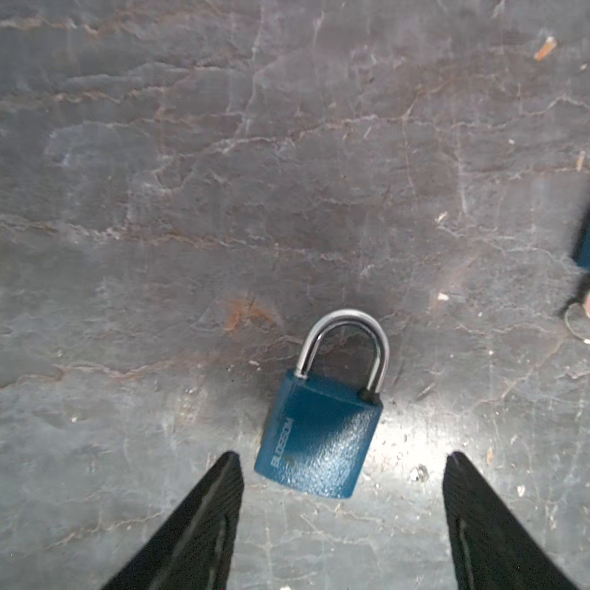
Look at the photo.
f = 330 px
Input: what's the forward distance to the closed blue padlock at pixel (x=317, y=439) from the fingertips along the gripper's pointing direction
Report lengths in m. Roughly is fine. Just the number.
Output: 0.02
